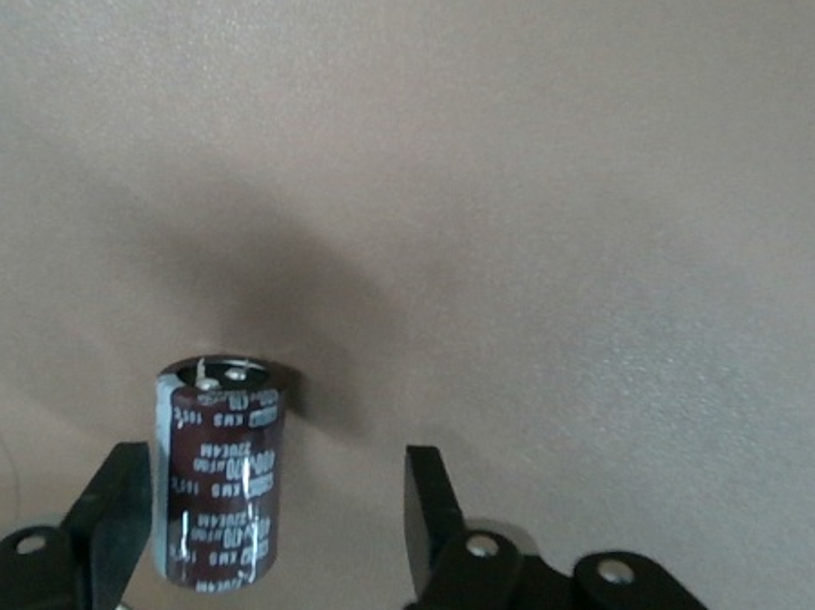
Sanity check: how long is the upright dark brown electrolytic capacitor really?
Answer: 5.3 centimeters.
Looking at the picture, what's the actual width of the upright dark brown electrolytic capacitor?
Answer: 2.8 centimeters.
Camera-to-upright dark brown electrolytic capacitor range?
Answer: 15.0 centimeters.
